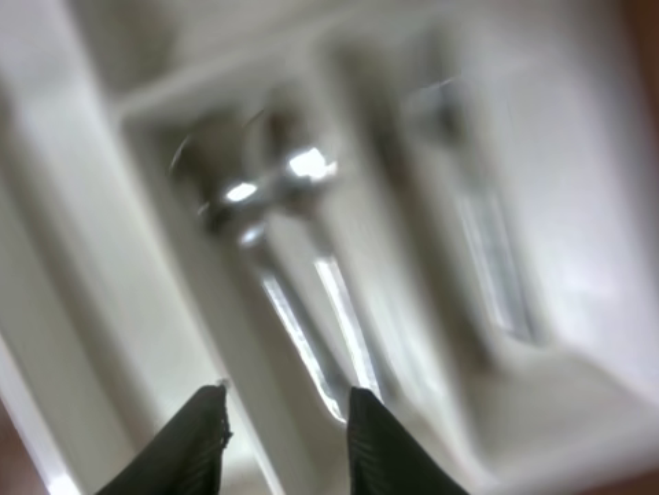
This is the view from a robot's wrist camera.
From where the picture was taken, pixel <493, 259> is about 27.3 cm away.
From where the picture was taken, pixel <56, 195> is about 25.0 cm away.
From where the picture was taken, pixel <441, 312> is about 27.4 cm away.
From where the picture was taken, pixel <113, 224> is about 25.5 cm away.
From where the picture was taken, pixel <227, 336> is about 24.3 cm away.
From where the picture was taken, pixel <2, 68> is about 23.4 cm away.
